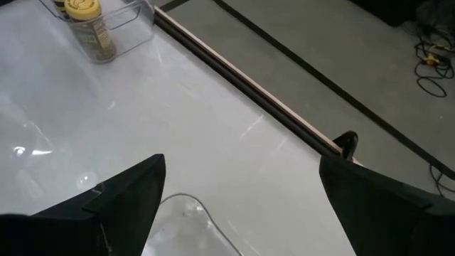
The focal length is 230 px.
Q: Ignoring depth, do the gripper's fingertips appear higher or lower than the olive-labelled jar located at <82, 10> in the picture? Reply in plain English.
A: The gripper's fingertips are lower in the picture.
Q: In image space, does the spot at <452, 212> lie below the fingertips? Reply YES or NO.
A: YES.
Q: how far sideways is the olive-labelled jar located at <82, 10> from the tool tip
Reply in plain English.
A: The lateral move that lines the hand up with the olive-labelled jar located at <82, 10> is 23.2 centimeters to the left.
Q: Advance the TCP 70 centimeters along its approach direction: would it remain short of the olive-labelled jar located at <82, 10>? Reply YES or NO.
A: NO
